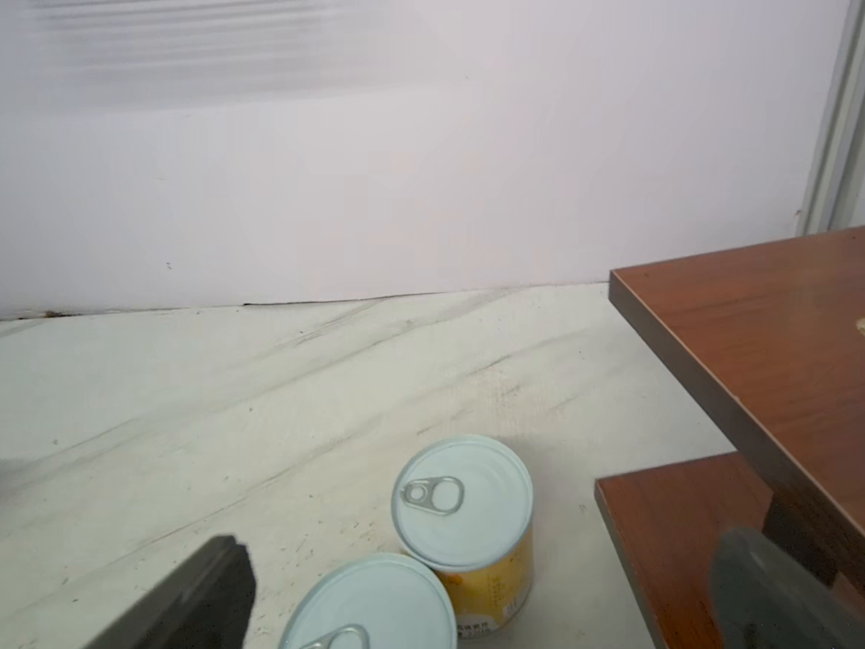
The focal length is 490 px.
The can at [463, 492] has a width of 0.06 meters.
